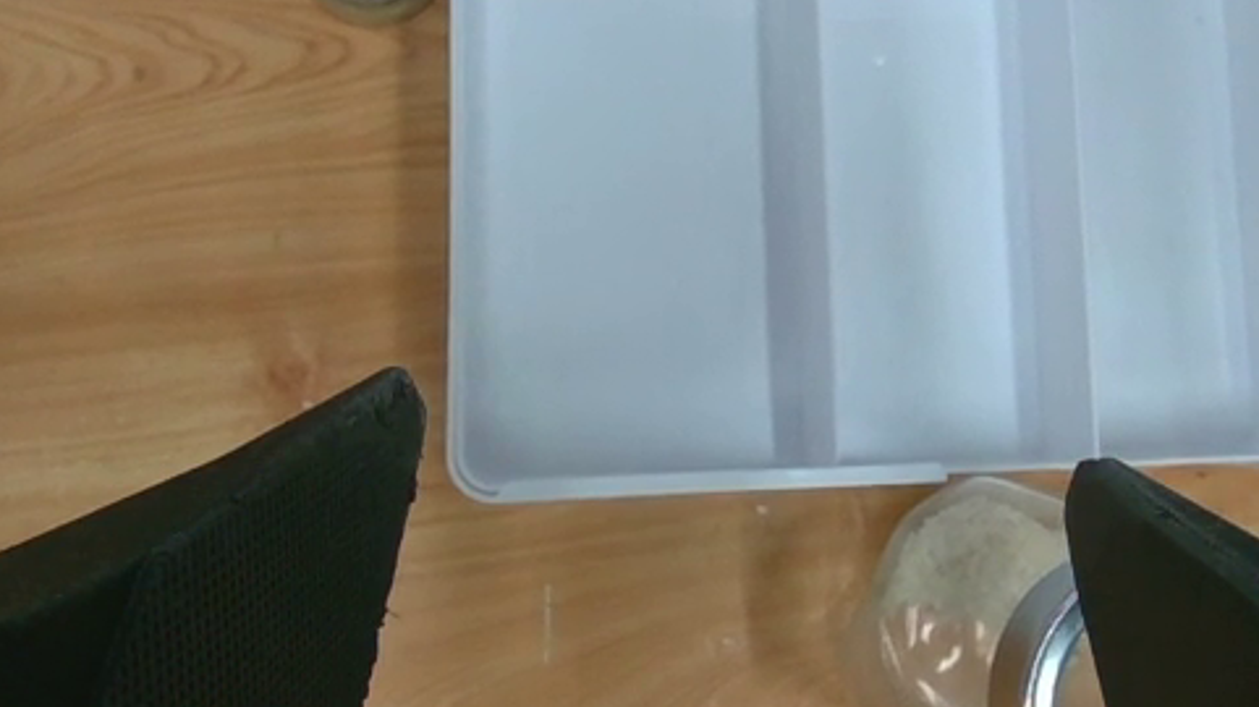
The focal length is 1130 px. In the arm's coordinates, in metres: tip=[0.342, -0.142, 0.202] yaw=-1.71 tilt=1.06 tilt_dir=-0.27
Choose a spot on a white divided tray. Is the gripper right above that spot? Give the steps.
White divided tray: at (906, 22)
Where the gripper would land: (613, 491)
Offset right in the image ≈ 0.093 m
Offset up in the image ≈ 0.153 m
Image right, in the arm's axes = (cos(yaw), sin(yaw)) = (cos(-1.71), sin(-1.71)) = (-0.139, -0.990)
Image up, in the arm's axes = (-sin(yaw), cos(yaw)) = (0.990, -0.139)
Move = offset right × image right + offset up × image up = 0.093 × (-0.139, -0.990) + 0.153 × (0.990, -0.139) = (0.139, -0.113) m
Target = tip + move = (0.342, -0.142) + (0.139, -0.113) = (0.481, -0.255) m
Distance to move = √(0.139² + (-0.113)²) = 0.179 m
Lined up (within 0.02 m)? 0.179 ≥ 0.02, so no
